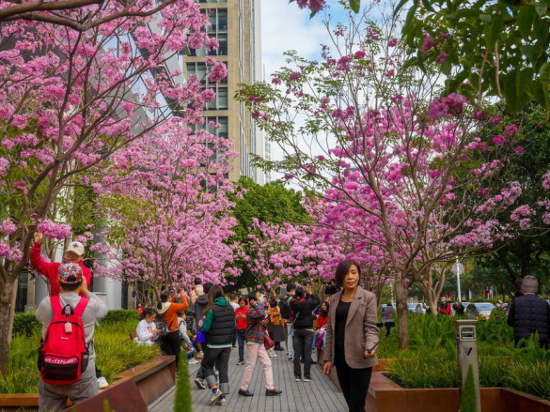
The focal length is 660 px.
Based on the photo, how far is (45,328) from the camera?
558cm

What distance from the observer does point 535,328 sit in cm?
1056

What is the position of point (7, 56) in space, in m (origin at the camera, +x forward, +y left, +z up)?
(10.48, 4.29, 2.39)

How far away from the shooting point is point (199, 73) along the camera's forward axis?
67821 millimetres

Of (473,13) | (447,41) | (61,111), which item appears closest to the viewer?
(473,13)

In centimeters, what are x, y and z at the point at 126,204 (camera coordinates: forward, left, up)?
(1867, 423, 5)

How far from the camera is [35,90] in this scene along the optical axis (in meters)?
11.4

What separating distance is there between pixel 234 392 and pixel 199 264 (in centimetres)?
1797

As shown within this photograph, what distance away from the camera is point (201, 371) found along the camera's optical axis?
1277 cm

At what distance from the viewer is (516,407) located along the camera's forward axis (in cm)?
770

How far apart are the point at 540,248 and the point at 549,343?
19.9 metres

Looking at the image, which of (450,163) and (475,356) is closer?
(475,356)

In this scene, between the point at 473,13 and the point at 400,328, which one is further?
the point at 400,328

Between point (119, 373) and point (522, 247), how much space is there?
23.3m

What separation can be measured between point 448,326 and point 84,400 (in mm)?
10295

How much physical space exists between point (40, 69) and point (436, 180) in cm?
864

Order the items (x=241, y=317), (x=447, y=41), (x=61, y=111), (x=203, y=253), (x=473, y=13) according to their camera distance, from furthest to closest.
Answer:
(x=203, y=253) > (x=241, y=317) > (x=61, y=111) > (x=447, y=41) > (x=473, y=13)

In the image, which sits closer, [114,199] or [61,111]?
[61,111]

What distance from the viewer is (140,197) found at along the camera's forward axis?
2000 cm

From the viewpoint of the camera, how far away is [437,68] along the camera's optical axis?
14.2 meters

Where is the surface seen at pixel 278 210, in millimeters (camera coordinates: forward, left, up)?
(45534, -260, -326)

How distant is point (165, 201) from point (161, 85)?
400 inches

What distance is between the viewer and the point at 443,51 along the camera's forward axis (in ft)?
17.1
